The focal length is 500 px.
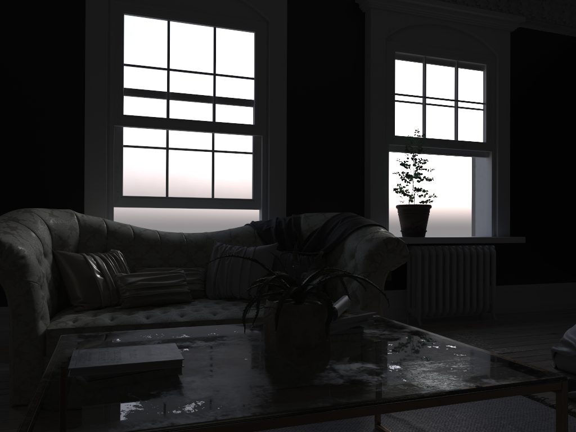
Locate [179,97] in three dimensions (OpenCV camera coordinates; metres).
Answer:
(-1.00, -1.19, 4.62)

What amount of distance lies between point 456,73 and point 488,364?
4.78 meters

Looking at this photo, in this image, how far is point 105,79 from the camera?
435cm

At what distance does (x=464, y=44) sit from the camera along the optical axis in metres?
5.68

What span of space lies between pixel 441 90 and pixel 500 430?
408cm

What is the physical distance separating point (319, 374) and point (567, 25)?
660 cm

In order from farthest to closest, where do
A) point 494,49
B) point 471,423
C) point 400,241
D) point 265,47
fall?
point 494,49
point 265,47
point 400,241
point 471,423

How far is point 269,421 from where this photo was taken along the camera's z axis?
115cm

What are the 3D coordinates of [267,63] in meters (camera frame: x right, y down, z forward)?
(-0.20, -1.59, 4.89)

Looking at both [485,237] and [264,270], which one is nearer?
[264,270]

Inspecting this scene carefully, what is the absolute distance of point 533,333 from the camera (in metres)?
4.80

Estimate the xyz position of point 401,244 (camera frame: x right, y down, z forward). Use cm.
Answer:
(80, 13, 353)

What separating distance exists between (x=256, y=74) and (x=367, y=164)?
148 centimetres

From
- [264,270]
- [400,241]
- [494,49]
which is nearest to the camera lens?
[400,241]

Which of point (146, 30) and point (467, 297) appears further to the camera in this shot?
point (467, 297)

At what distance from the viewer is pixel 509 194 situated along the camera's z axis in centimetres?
583

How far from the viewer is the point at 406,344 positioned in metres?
1.85

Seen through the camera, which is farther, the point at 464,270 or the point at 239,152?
the point at 464,270

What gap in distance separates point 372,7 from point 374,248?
9.86ft

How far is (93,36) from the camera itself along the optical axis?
432 cm

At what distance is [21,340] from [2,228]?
0.70 metres

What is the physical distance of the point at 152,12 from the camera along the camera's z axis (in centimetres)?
451

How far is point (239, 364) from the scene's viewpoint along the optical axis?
157 cm
